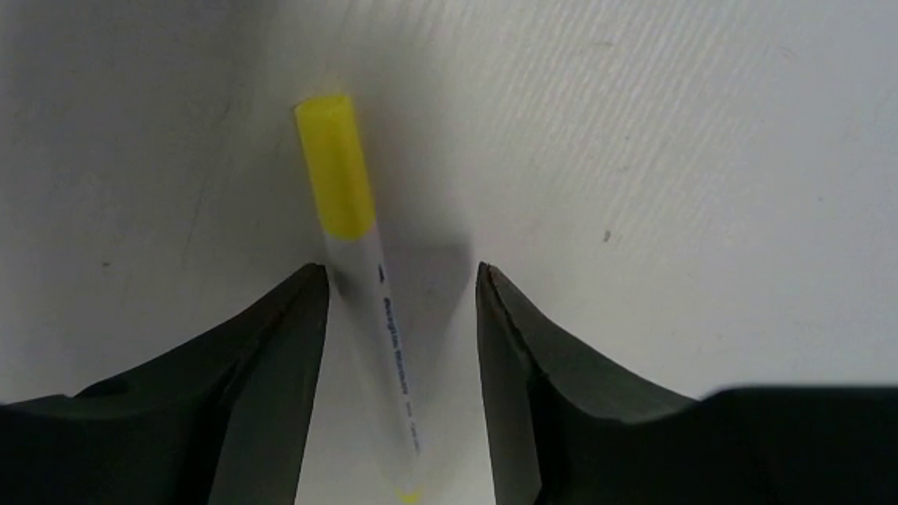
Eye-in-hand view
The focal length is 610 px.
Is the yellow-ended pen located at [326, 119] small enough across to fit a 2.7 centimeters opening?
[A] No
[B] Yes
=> B
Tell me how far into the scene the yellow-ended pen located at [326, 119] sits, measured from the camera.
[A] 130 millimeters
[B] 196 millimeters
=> A
